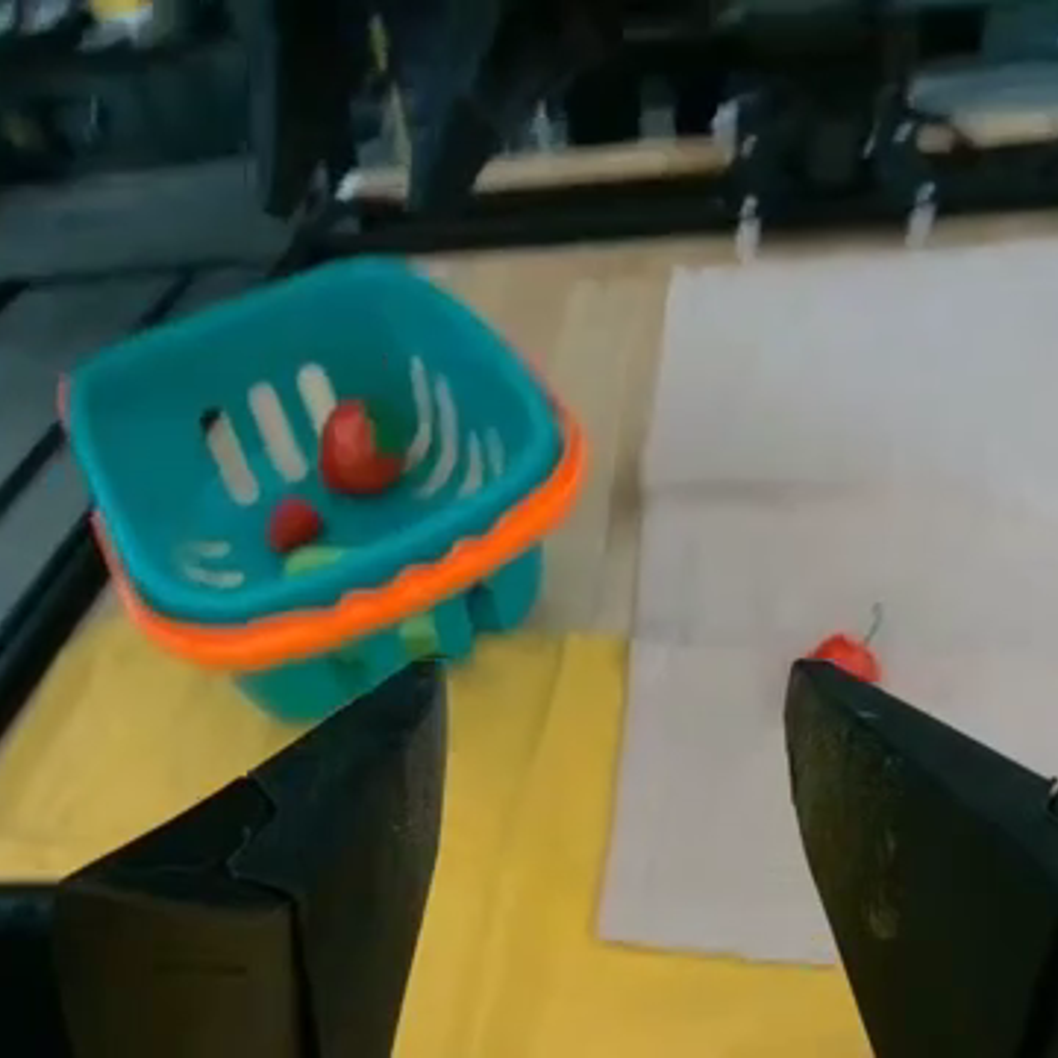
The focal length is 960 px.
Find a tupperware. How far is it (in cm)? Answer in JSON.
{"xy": [324, 474], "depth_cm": 46.5}
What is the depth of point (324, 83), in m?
0.30
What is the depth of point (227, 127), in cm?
331.6
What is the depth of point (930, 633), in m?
0.35
